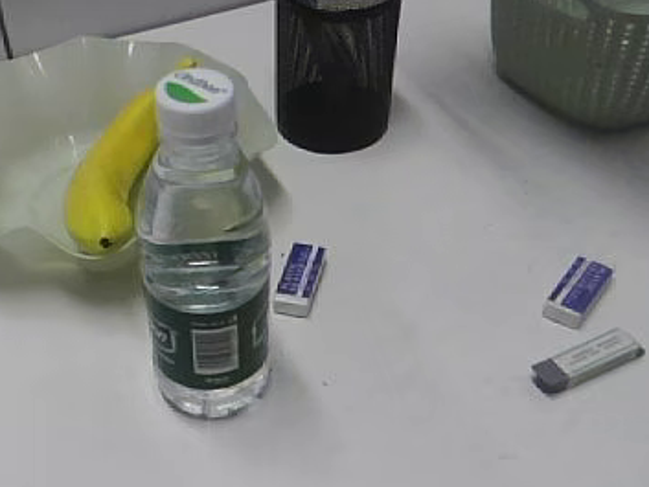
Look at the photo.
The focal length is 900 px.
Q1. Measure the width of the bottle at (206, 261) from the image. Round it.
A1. 5 cm.

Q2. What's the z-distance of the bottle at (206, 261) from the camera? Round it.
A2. 37 cm.

